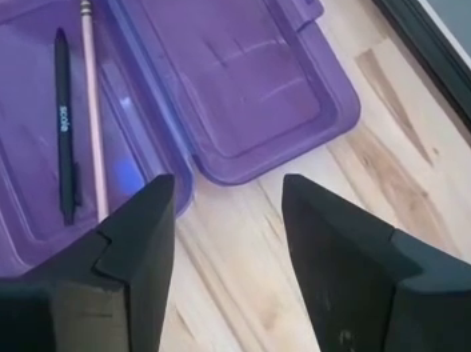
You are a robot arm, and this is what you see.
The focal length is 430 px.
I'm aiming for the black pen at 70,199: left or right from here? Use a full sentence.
The side of the gripper that the black pen is on is the left.
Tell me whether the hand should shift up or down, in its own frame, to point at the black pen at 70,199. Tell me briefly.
Shift down.
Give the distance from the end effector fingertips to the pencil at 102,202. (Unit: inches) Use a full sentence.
The separation between the fingertips and the pencil at 102,202 measures 8.0 inches.
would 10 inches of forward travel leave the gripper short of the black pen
no
